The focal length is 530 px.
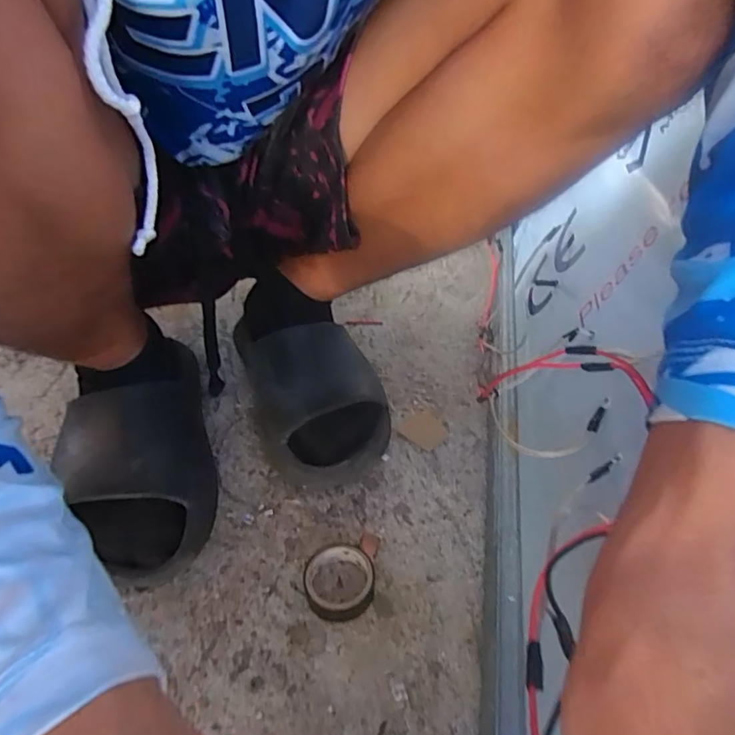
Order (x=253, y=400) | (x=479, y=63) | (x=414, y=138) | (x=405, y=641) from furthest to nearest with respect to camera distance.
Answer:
(x=253, y=400)
(x=405, y=641)
(x=414, y=138)
(x=479, y=63)

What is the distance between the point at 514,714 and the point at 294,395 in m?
0.280

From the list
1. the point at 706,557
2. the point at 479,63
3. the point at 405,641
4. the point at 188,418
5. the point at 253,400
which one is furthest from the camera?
the point at 253,400

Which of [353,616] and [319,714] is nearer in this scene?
[319,714]

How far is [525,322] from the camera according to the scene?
58.7 centimetres

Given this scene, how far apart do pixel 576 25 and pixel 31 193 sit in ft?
0.774

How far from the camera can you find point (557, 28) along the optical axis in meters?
0.238

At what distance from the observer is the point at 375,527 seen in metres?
0.434

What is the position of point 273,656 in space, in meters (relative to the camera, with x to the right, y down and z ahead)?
(-0.063, 0.195, 0.358)

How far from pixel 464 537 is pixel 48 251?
343 mm

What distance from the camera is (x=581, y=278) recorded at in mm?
492

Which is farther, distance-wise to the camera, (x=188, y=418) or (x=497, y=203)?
(x=188, y=418)

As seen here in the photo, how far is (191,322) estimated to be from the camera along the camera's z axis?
64.1cm

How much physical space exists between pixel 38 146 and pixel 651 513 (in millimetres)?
232

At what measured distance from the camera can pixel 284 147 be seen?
1.259ft

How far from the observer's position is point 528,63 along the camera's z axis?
0.828 ft

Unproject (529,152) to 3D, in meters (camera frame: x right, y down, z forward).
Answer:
(0.085, -0.113, 0.278)

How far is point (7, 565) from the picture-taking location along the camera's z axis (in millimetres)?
186

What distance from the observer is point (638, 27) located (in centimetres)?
21.9

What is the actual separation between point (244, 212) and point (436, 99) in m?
0.198

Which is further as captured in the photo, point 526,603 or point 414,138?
point 526,603

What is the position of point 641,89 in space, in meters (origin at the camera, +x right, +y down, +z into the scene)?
(0.120, -0.122, 0.231)

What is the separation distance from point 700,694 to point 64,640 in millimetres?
176
